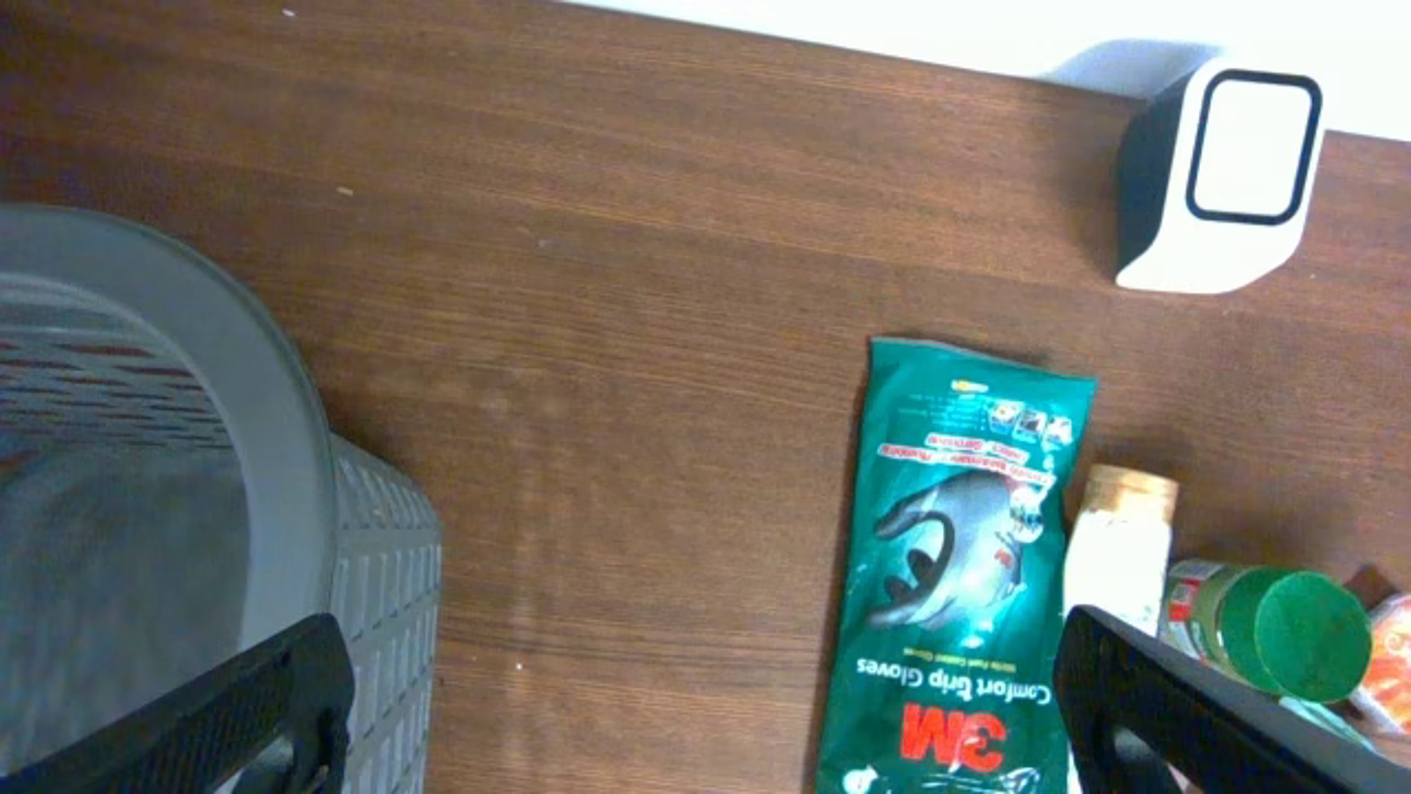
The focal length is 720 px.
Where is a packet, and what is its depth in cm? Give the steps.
Pixel: (942, 724)
Edge pixels: (850, 564), (1060, 590)
Size in pixels = sqrt((1060 - 850)^2 + (590 - 564)^2) = 212 px
Actual size ≈ 12.5 cm
Distance = focal length * actual size / size in pixels = 720 * 12.5 / 212 = 42.5 cm
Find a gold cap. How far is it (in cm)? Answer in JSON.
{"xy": [1125, 488], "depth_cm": 41.7}
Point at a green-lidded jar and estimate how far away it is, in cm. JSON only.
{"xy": [1271, 625], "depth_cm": 36.6}
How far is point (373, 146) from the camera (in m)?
0.46
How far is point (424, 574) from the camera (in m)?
0.36
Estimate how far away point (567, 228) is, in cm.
45.7
